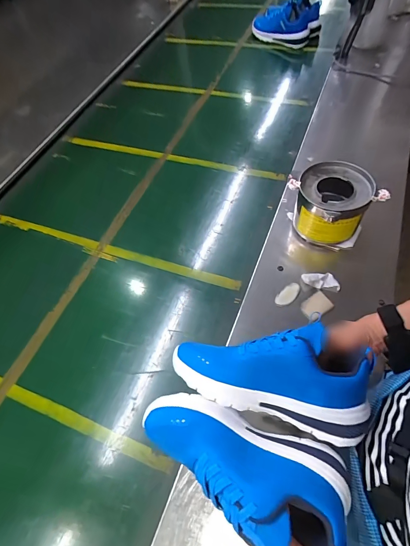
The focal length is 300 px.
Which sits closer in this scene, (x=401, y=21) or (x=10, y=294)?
(x=10, y=294)

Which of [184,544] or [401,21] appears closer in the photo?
[184,544]

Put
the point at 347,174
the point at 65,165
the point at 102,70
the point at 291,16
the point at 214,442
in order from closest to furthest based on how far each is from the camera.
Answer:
1. the point at 214,442
2. the point at 347,174
3. the point at 65,165
4. the point at 291,16
5. the point at 102,70

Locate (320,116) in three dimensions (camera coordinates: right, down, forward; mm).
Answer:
(460, -622, 1203)

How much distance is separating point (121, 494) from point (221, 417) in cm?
25.9

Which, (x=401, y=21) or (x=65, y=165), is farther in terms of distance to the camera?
(x=401, y=21)

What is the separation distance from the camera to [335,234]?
60.4 cm

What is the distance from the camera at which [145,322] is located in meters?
0.63

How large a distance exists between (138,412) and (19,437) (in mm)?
215

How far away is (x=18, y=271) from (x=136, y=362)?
376 mm

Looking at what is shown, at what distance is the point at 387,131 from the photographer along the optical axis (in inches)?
51.81

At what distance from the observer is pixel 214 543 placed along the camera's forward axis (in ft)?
1.41

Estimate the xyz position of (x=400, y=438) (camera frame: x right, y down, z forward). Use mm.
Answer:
(215, 182, 333)

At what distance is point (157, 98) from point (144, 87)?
57mm

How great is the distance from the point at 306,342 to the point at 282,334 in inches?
1.33

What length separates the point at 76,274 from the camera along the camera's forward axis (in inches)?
27.79

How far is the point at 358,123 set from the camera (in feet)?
4.17

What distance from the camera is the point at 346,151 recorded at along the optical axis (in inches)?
54.46

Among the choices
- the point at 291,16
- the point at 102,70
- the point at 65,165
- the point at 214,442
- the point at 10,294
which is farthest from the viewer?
the point at 102,70

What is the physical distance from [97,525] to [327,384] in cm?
41.6

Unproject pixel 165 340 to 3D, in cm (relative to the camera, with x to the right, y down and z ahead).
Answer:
(-7.9, 13.6, 61.0)

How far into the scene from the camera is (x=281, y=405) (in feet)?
1.23

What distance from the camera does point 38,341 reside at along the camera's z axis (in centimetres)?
63.4
